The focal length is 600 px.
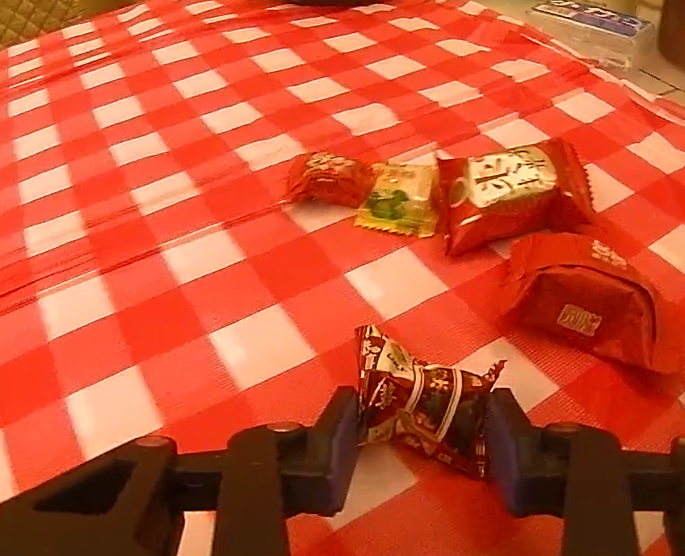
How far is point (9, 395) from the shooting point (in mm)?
191

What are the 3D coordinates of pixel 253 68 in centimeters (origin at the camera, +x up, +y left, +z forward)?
(13.6, 6.1, 37.8)

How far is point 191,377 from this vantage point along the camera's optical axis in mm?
196

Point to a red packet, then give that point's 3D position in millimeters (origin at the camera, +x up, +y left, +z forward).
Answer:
[584,306], at (-10, -78, 184)

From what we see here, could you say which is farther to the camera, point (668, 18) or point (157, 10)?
point (157, 10)

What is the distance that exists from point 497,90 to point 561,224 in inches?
5.42

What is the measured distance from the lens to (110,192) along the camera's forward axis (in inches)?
11.00

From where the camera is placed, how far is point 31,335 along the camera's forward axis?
21.1 centimetres

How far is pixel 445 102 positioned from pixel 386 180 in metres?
0.100

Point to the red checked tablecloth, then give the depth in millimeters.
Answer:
(119, 229), 256 millimeters

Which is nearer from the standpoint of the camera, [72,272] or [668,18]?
[72,272]

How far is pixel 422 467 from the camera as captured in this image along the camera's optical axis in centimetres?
16.6

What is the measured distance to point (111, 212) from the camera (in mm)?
266

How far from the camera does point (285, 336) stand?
0.678ft

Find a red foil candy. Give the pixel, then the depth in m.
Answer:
(422, 408), 0.148 m

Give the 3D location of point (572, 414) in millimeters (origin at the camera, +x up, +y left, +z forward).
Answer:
(-43, -70, 174)

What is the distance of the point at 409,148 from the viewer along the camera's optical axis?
0.290 meters

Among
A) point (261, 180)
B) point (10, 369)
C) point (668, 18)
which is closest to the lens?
point (10, 369)

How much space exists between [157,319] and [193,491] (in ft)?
0.418

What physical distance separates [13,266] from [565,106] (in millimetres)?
298
